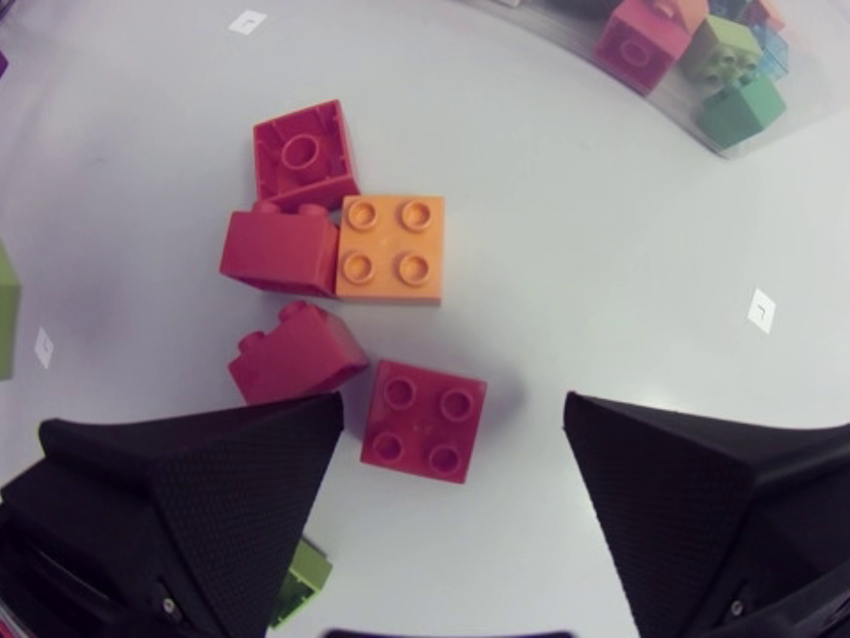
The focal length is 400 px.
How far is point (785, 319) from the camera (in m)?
0.141
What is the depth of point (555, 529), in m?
0.125
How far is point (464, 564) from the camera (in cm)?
12.2
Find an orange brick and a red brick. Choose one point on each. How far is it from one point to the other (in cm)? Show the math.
Orange brick: at (390, 247), depth ≈ 11.6 cm
Red brick: at (424, 420), depth ≈ 10.9 cm
Offset in the image plane ≈ 5.0 cm
Depth offset = 11.6 − 10.9 = 0.7 cm
Straight-line distance = √(offset in the image plane² + depth offset²) = √(5.0² + 0.7²) = 5.0 cm
